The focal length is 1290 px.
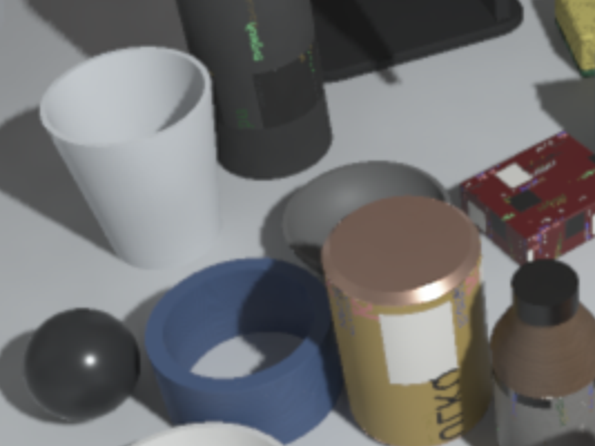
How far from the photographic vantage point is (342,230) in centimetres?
61.1

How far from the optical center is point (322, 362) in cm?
65.1

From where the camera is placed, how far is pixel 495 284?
2.376 feet

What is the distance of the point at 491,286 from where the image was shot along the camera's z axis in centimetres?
72.3

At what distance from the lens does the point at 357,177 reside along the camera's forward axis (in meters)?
0.780

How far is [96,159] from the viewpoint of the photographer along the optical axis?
71.0cm

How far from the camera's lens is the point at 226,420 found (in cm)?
64.6

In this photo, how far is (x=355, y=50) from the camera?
90.2cm

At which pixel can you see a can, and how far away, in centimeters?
[411, 320], 58.0 centimeters
